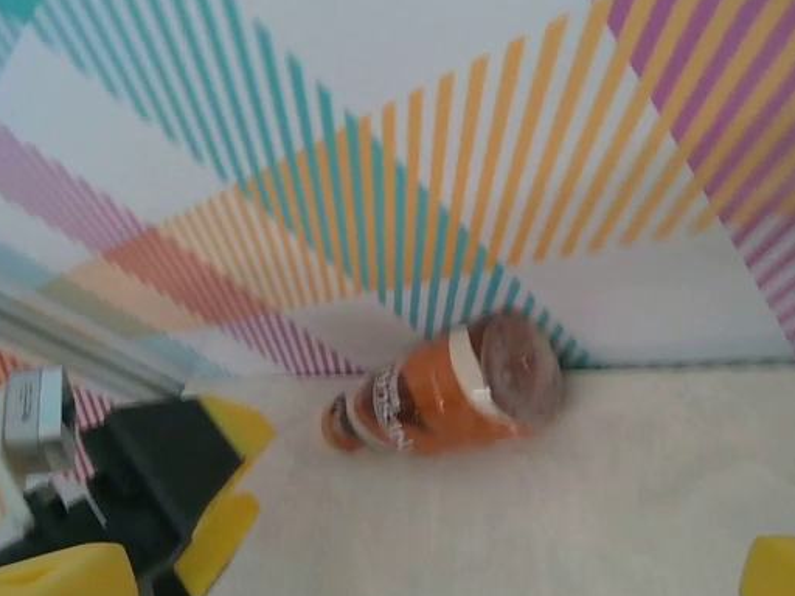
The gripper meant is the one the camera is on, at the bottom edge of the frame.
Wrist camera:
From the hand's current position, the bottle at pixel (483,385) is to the right.
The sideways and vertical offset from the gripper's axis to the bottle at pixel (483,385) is 2.2 centimetres right and 5.7 centimetres down.
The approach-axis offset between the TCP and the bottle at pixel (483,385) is 15.4 centimetres.
